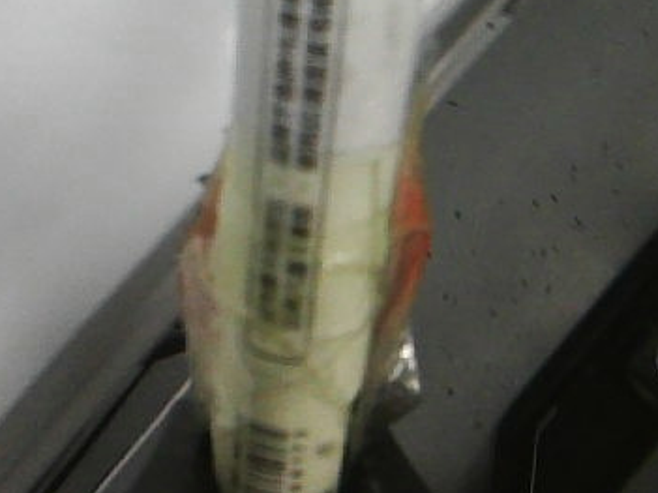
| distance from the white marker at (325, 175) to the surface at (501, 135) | 40 inches. |
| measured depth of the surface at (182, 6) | 7 inches. |
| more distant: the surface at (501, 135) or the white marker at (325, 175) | The surface at (501, 135). |
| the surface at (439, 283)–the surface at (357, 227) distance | 39 inches. |
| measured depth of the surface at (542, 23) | 42 inches. |
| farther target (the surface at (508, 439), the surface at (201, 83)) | The surface at (508, 439). |
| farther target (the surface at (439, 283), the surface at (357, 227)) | The surface at (439, 283). |
